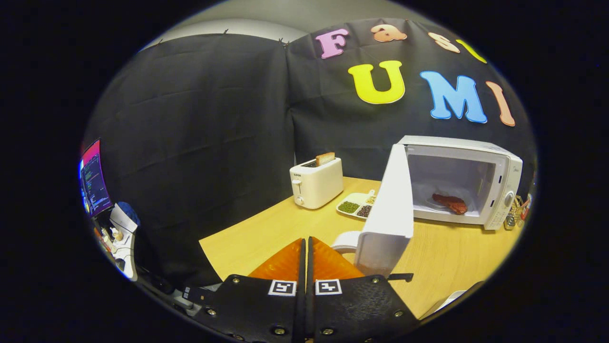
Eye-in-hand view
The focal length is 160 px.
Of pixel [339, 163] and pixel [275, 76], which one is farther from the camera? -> It would be pixel [275, 76].
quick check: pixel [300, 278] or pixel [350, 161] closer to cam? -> Pixel [300, 278] is nearer the lens.
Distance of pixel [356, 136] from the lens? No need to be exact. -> That's 79 centimetres.
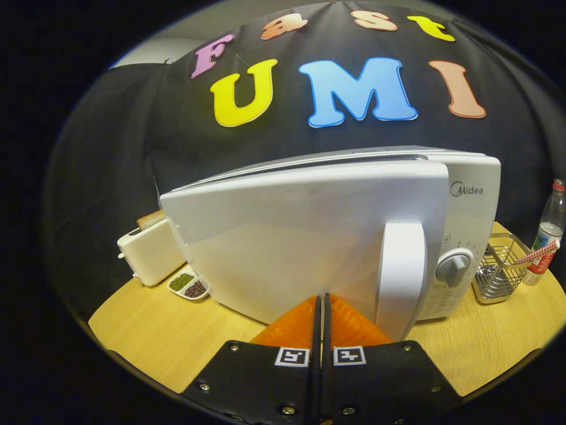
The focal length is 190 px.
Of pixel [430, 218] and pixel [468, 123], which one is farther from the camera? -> It would be pixel [468, 123].
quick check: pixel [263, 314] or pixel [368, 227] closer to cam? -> Pixel [368, 227] is nearer the lens.
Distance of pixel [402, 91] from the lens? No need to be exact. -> That's 38 centimetres.
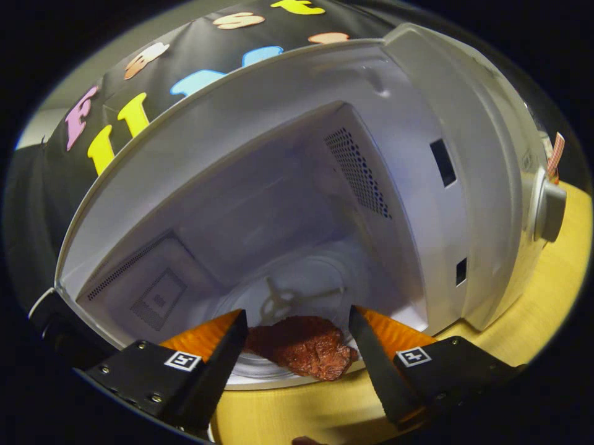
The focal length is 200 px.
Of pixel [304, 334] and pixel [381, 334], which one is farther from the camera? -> It would be pixel [304, 334].
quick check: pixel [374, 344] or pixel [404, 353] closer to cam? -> Pixel [404, 353] is nearer the lens.
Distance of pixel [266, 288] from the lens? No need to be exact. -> That's 23 centimetres.
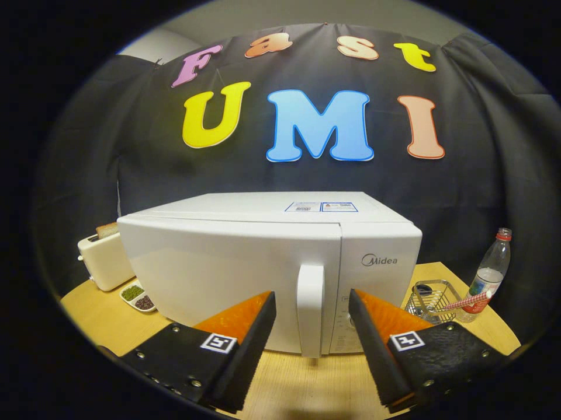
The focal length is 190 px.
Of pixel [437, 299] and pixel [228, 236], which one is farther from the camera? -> It would be pixel [437, 299].
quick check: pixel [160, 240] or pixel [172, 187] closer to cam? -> Pixel [160, 240] is nearer the lens.
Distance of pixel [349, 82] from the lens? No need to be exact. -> That's 50 centimetres.
